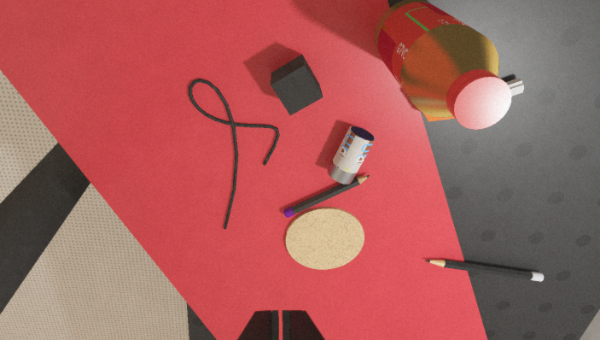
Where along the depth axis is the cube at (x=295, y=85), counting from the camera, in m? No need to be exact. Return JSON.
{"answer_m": 0.35}
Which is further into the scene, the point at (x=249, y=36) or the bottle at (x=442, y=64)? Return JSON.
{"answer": "point at (x=249, y=36)"}
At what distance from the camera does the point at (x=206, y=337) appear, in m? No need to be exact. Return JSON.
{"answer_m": 0.56}
